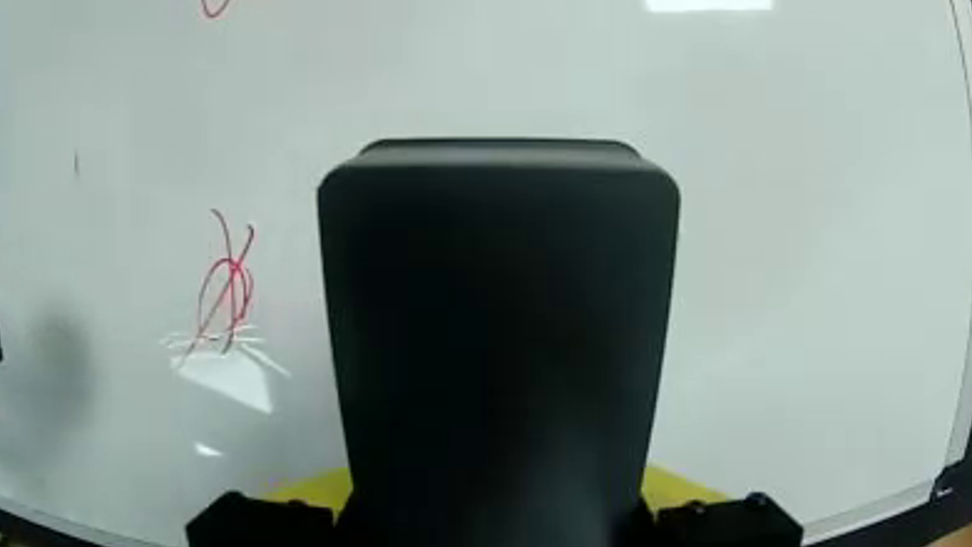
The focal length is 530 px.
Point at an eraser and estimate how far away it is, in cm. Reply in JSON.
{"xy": [495, 391], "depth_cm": 7.8}
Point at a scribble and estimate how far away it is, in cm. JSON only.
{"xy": [224, 297], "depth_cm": 20.8}
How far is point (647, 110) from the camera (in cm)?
17.8
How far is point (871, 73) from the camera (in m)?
0.163
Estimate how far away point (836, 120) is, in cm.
16.9
